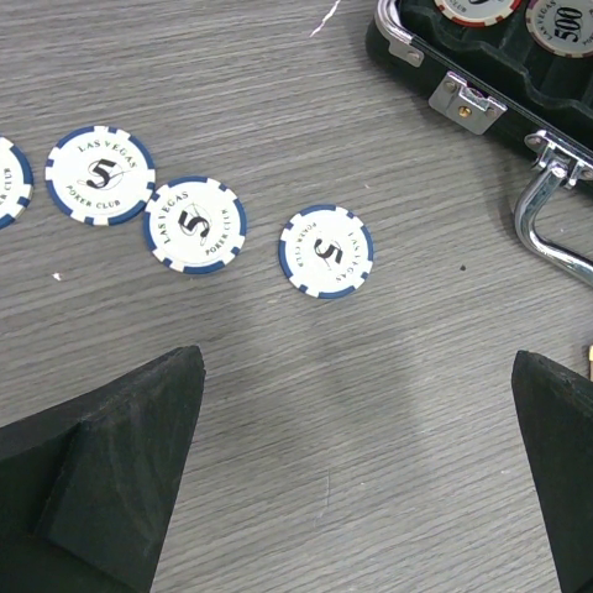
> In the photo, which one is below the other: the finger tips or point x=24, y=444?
point x=24, y=444
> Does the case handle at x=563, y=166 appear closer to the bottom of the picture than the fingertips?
no
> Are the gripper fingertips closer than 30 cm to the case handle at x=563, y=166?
yes
